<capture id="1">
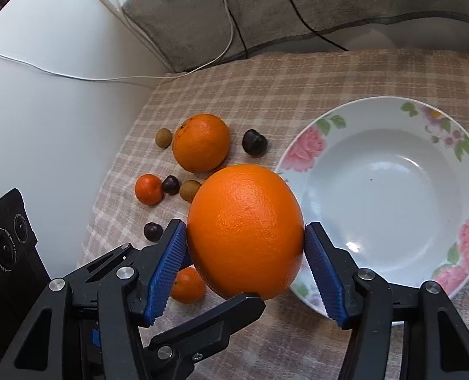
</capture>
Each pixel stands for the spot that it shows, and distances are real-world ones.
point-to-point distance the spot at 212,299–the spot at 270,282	13.6 cm.
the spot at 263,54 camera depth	33.7 cm.
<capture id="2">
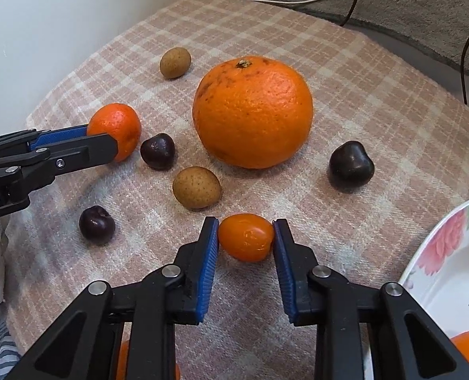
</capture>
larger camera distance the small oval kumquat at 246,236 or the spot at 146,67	The spot at 146,67.
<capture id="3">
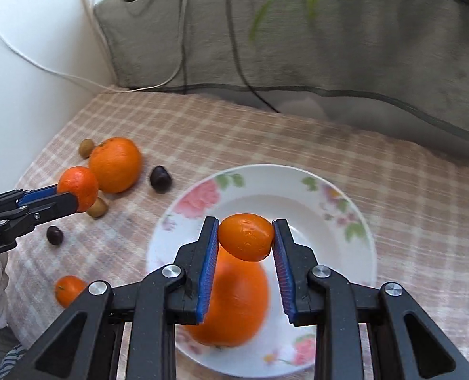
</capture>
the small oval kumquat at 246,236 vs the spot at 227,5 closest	The small oval kumquat at 246,236.
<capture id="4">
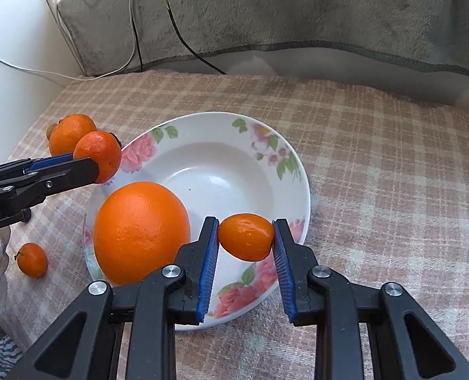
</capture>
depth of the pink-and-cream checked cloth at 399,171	17.9 cm.
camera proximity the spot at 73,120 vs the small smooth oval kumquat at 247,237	The small smooth oval kumquat at 247,237.
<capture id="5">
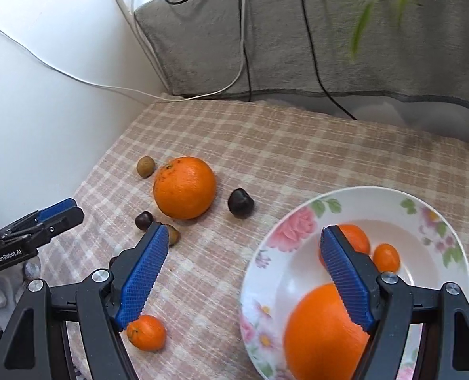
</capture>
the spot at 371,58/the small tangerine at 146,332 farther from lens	The spot at 371,58.
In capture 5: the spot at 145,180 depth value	34.0 cm.
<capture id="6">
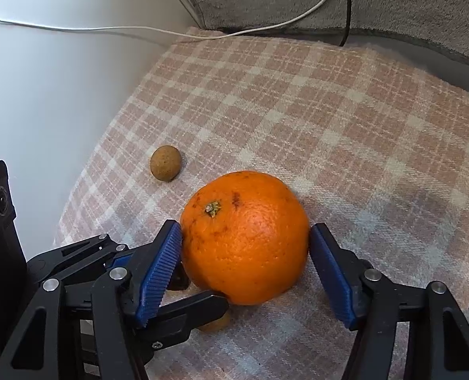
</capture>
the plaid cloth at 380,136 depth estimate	13.8 cm.
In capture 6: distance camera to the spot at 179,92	24.6 cm.
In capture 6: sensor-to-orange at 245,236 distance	10.5 cm.
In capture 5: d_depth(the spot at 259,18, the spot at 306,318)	11.9 cm.
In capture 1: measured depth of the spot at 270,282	10.6 cm.
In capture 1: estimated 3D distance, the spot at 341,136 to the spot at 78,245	50.1 cm.
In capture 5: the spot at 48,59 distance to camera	27.5 cm.
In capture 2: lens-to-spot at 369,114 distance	15.8 cm.
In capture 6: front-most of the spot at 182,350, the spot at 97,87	The spot at 182,350.
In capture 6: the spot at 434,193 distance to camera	11.1 cm.
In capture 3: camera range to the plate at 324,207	19.8 cm.
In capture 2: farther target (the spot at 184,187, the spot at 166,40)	The spot at 166,40.
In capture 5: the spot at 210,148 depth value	32.9 cm.
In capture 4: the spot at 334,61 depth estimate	25.3 cm.
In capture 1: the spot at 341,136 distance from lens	19.4 cm.
